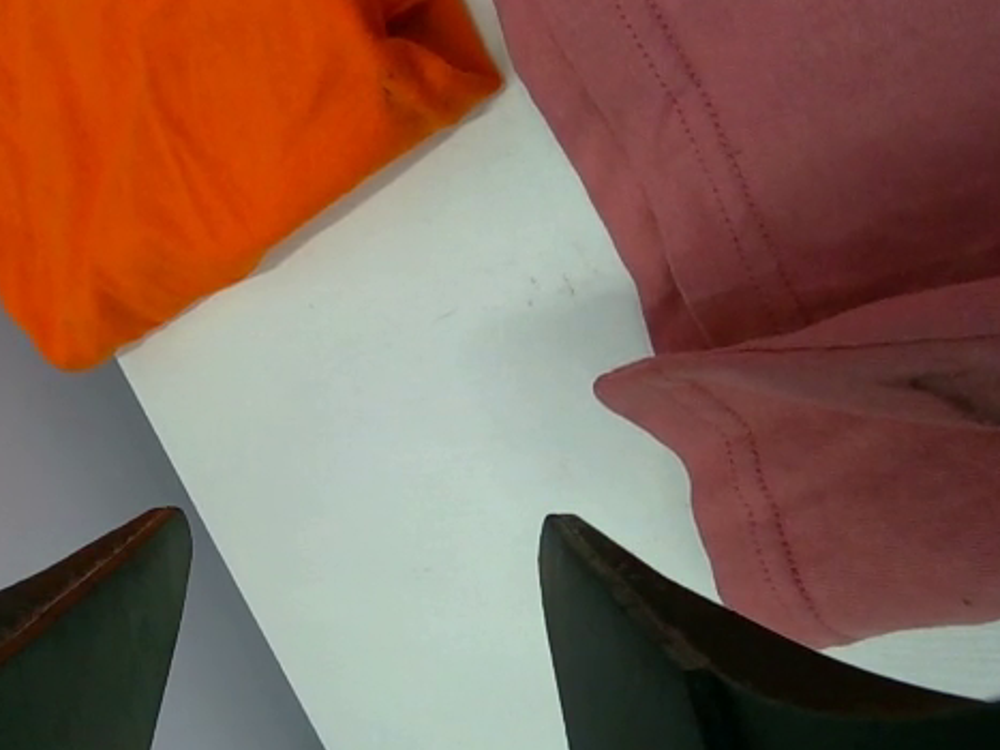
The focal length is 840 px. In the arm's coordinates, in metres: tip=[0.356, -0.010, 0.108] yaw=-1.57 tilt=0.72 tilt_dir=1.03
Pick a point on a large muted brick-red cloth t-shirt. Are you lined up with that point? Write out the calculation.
Large muted brick-red cloth t-shirt: at (814, 106)
Where the gripper would land if it went straight down: (599, 344)
Gap right in the image ≈ 0.039 m
Gap up in the image ≈ 0.064 m
Image right, in the arm's axes = (cos(yaw), sin(yaw)) = (cos(-1.57), sin(-1.57)) = (0.001, -1.000)
Image up, in the arm's axes = (-sin(yaw), cos(yaw)) = (1.000, 0.001)
Move = gap right · image right + gap up · image up = 0.039 · (0.001, -1.000) + 0.064 · (1.000, 0.001) = (0.064, -0.039) m
Target = tip + move = (0.356, -0.010) + (0.064, -0.039) = (0.420, -0.049) m
Length of the move = √(0.064² + (-0.039)²) = 0.075 m
Lined up (within 0.02 m)? 0.075 ≥ 0.02, so no
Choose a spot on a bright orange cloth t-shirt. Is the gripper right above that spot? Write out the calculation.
Bright orange cloth t-shirt: at (142, 84)
Where the gripper would land if it went straight down: (599, 344)
Gap right in the image ≈ -0.146 m
Gap up in the image ≈ 0.052 m
Image right, in the arm's axes = (cos(yaw), sin(yaw)) = (cos(-1.57), sin(-1.57)) = (0.001, -1.000)
Image up, in the arm's axes = (-sin(yaw), cos(yaw)) = (1.000, 0.001)
Move = gap right · image right + gap up · image up = -0.146 · (0.001, -1.000) + 0.052 · (1.000, 0.001) = (0.052, 0.146) m
Target = tip + move = (0.356, -0.010) + (0.052, 0.146) = (0.408, 0.136) m
Length of the move = √(0.052² + 0.146²) = 0.155 m
Lined up (within 0.02 m)? 0.155 ≥ 0.02, so no
